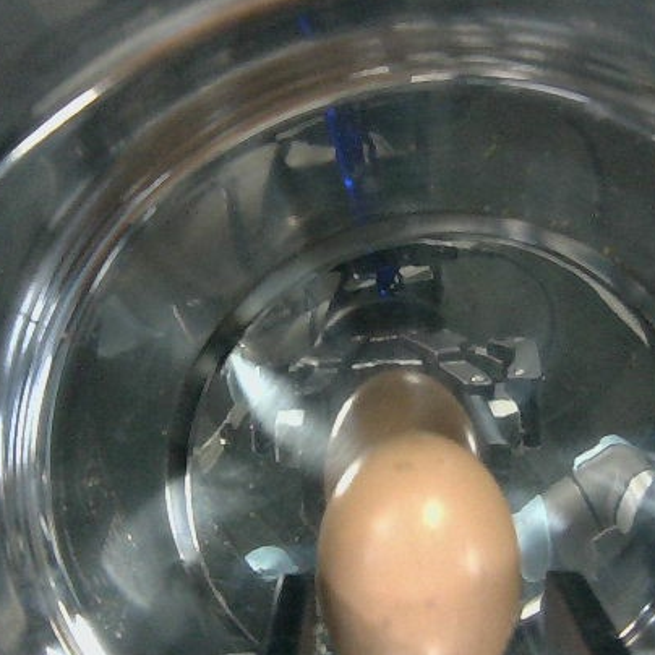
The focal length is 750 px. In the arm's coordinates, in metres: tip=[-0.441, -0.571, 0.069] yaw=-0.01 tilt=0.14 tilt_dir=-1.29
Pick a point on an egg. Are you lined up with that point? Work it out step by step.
Egg: at (419, 563)
Where the gripper would land: (428, 615)
Offset right in the picture ≈ -0.005 m
Offset up in the picture ≈ 0.027 m
Picture right, in the arm's axes = (cos(yaw), sin(yaw)) = (cos(-0.01), sin(-0.01)) = (1.000, -0.010)
Picture up, in the arm's axes = (-sin(yaw), cos(yaw)) = (0.010, 1.000)
Move = offset right × picture right + offset up × picture up = -0.005 × (1.000, -0.010) + 0.027 × (0.010, 1.000) = (-0.005, 0.027) m
New position = tip + move = (-0.441, -0.571) + (-0.005, 0.027) = (-0.446, -0.544) m
Length of the move = √((-0.005)² + 0.027²) = 0.027 m
Lined up (within 0.02 m)? 0.027 ≥ 0.02, so no
